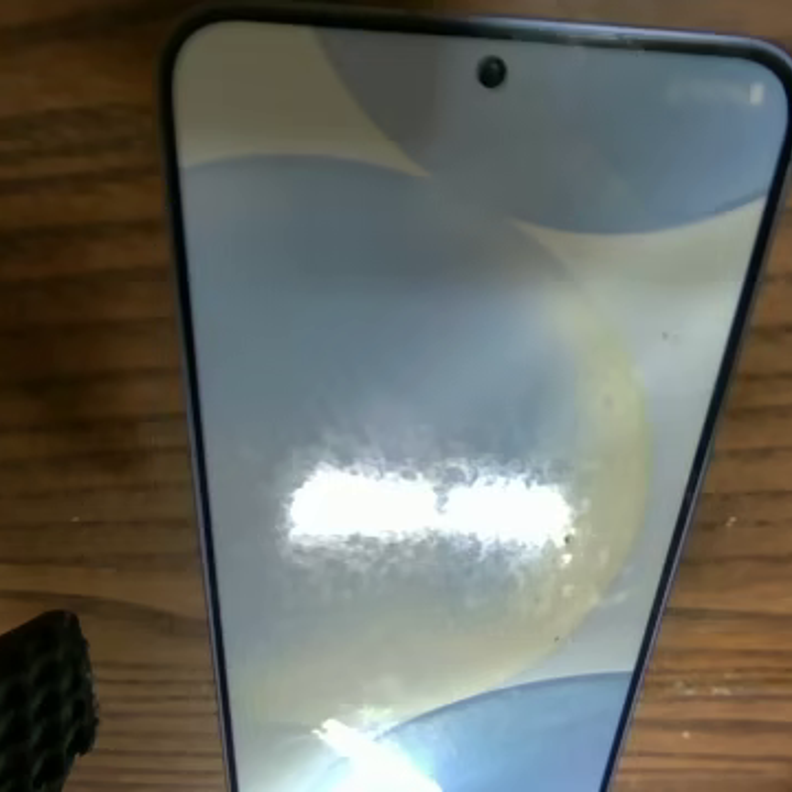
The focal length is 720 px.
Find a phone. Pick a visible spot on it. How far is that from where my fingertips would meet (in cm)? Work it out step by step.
Where the fingertips would meet: at (428, 650), depth ~ 9.5 cm
Phone: at (474, 190), depth ~ 9.4 cm
Forward = object depth - fingertip depth = 9.4 - 9.5 = -0.1 cm
Right of the fingertips ~ 0.6 cm
Down from the fingertips ~ -6.1 cm
Total distance = sqrt(forward**2 + right**2 + down**2) = sqrt((-0.1)**2 + 0.6**2 + (-6.1)**2) = 6.1 cm
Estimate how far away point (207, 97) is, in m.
0.087
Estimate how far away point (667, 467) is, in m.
0.116
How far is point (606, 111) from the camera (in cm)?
9.1
